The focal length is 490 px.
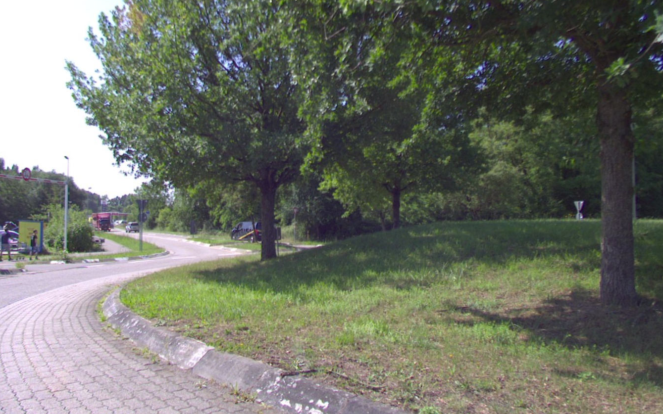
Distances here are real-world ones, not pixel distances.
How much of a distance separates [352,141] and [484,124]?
440 cm

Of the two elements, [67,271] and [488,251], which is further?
[67,271]

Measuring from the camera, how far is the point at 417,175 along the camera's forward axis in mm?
20018

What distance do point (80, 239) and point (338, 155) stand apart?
28248 mm

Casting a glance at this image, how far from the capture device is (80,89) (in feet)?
39.7

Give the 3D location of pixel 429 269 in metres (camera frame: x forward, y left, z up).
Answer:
(8.59, -1.61, -1.01)

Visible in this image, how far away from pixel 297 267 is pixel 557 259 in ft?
16.0

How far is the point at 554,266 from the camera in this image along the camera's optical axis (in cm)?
773

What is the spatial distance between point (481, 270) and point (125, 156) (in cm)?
1024

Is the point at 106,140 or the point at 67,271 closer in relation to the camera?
the point at 106,140

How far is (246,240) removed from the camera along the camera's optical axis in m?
42.3

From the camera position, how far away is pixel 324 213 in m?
43.3

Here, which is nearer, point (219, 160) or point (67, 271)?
point (219, 160)

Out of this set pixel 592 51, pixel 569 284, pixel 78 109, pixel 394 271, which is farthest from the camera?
pixel 78 109

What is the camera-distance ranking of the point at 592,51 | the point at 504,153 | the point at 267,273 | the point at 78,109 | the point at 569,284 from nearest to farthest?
the point at 592,51, the point at 569,284, the point at 267,273, the point at 78,109, the point at 504,153

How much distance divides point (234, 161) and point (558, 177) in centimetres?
4535

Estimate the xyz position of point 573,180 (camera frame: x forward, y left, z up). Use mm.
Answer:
(44854, -20268, 2208)

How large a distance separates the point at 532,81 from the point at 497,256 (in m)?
3.09

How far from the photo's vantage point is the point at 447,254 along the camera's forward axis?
950cm

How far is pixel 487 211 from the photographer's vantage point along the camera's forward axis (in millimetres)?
35357

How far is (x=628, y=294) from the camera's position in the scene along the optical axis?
5.62m

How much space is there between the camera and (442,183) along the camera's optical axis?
19748 millimetres

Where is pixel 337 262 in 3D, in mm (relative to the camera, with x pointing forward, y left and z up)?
(10290, -96, -1116)
